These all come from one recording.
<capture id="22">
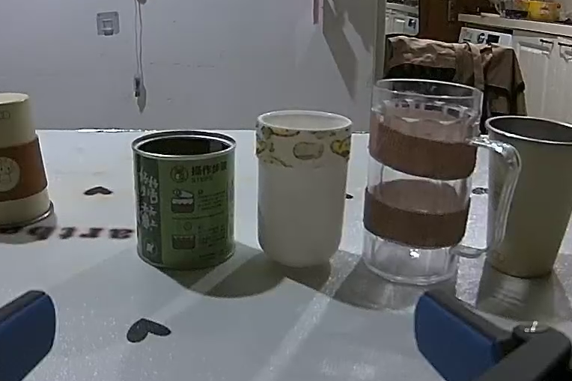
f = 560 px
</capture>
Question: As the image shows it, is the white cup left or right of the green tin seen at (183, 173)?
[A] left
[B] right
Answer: B

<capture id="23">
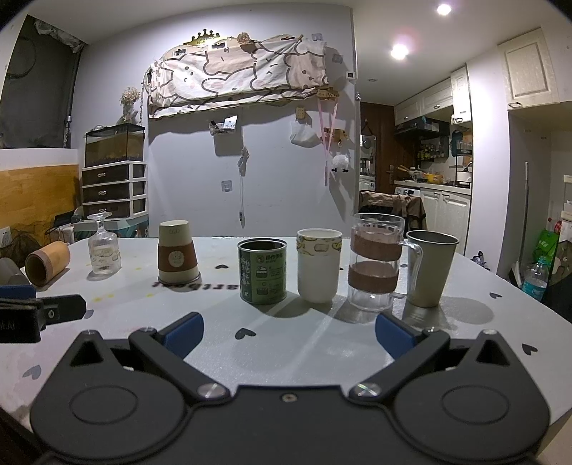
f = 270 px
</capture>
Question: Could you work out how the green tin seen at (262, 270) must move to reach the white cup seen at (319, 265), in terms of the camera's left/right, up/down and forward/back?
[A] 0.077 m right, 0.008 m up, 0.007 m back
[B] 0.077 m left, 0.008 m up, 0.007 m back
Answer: A

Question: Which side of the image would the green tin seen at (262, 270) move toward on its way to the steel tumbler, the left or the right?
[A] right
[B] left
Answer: A

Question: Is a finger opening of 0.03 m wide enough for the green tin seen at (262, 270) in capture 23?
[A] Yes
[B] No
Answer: B

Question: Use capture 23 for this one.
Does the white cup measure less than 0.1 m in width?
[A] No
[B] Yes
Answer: B

